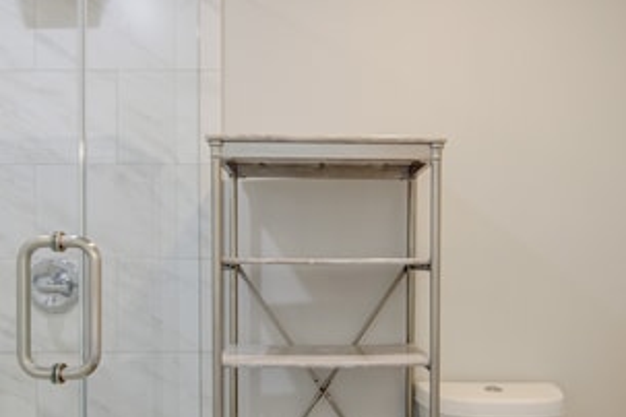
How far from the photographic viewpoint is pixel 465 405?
145 centimetres

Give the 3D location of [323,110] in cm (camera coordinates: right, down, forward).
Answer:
(4, -29, 177)

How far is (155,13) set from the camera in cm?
172

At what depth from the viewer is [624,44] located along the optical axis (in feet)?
5.87

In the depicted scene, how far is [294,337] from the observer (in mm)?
1687

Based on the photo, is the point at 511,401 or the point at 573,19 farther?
the point at 573,19

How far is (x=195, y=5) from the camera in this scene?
179cm

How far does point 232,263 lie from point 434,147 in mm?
586

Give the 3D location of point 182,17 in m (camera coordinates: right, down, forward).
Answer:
(-0.39, -0.56, 1.76)

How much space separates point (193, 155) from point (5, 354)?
0.78 meters

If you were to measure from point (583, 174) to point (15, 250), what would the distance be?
171 cm

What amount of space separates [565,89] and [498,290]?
669 mm

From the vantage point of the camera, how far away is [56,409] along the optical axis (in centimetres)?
144

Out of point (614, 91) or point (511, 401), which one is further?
point (614, 91)

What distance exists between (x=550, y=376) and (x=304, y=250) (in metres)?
0.88

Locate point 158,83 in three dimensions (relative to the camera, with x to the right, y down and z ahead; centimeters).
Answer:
(-45, -36, 170)

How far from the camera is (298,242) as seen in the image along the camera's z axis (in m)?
1.72

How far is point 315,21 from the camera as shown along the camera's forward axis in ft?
5.92

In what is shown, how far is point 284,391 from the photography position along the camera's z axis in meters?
1.67

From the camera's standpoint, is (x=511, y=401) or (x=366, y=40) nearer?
(x=511, y=401)

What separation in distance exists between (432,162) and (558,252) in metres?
0.64
